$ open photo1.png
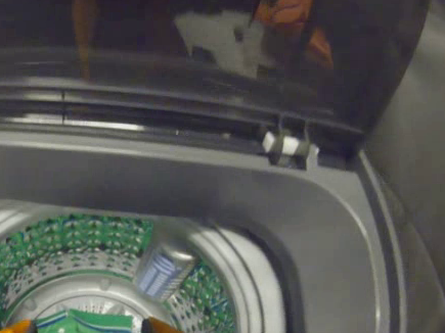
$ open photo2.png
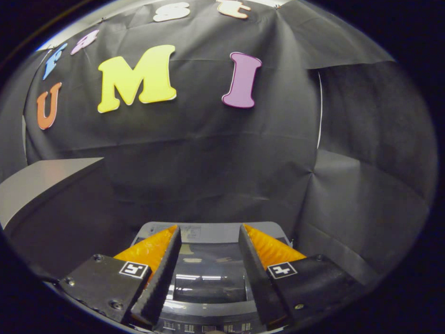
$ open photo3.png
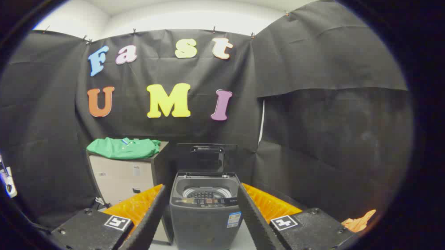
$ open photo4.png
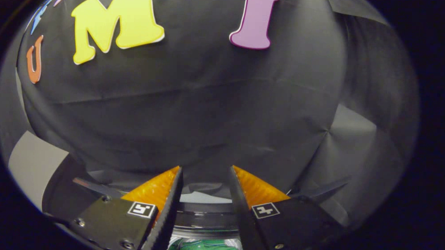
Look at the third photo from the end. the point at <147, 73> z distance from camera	45 centimeters
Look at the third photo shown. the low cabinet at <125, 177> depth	53 centimeters
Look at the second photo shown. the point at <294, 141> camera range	59 centimeters
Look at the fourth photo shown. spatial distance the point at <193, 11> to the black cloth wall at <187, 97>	33 centimeters
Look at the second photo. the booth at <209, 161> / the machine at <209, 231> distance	42 centimeters
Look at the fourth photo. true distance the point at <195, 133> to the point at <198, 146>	9 centimeters
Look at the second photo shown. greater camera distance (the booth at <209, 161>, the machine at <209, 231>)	the booth
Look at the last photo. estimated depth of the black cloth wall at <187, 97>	47 centimeters
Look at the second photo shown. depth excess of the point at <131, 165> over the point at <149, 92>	13 centimeters
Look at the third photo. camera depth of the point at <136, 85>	101 centimeters
